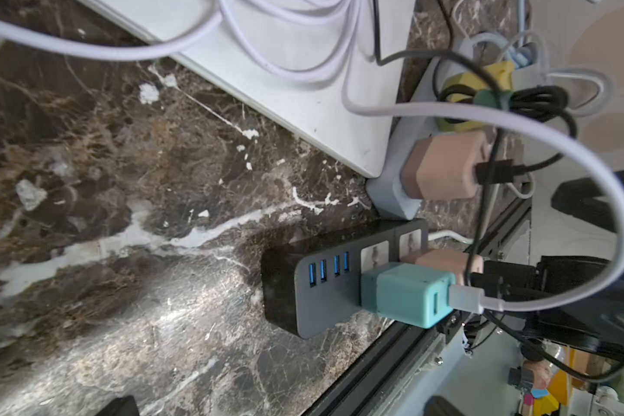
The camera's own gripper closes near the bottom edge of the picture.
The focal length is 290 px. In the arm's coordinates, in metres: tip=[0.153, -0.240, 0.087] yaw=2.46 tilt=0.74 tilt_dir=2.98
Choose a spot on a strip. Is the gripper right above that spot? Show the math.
Strip: at (315, 294)
Going straight down, the gripper lands at: (185, 332)
Gap right in the image ≈ 0.068 m
Gap up in the image ≈ 0.015 m
Image right, in the arm's axes = (cos(yaw), sin(yaw)) = (cos(2.46), sin(2.46)) = (-0.777, 0.630)
Image up, in the arm's axes = (-sin(yaw), cos(yaw)) = (-0.630, -0.777)
Move = gap right × image right + gap up × image up = 0.068 × (-0.777, 0.630) + 0.015 × (-0.630, -0.777) = (-0.062, 0.031) m
New position = tip + move = (0.153, -0.240) + (-0.062, 0.031) = (0.091, -0.209) m
Distance to move = √((-0.062)² + 0.031²) = 0.069 m
Lined up (within 0.02 m)? 0.069 ≥ 0.02, so no
